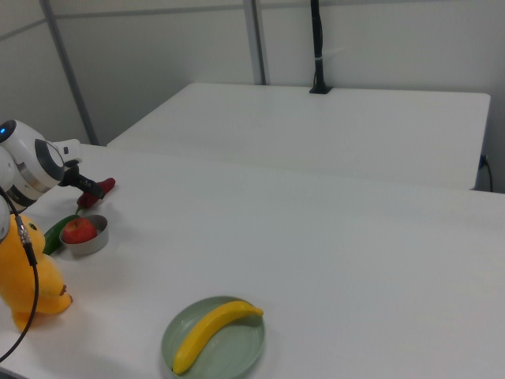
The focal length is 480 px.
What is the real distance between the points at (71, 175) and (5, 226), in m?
0.54
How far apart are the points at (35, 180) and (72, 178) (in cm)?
19.2
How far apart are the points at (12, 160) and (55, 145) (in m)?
0.33
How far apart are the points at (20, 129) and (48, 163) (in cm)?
10.0
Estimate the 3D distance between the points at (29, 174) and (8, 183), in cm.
20.2
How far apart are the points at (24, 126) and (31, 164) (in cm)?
10.3
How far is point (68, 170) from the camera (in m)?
1.23
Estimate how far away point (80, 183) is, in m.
1.28
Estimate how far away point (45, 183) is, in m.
1.08
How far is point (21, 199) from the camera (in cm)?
107.6
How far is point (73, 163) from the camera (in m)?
1.20
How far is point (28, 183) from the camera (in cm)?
106.4
